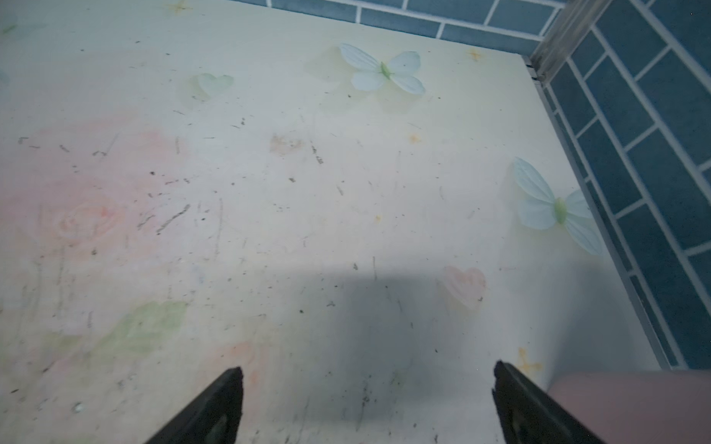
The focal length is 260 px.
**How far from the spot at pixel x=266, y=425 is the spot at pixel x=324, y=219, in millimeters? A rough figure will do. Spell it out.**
One hundred thirty-two millimetres

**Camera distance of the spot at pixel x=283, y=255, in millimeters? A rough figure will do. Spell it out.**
One hundred ninety-six millimetres

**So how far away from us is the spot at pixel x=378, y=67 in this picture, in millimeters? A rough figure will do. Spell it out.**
Three hundred twenty-nine millimetres

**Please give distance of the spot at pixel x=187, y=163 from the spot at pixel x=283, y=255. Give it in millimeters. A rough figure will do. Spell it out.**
One hundred sixteen millimetres

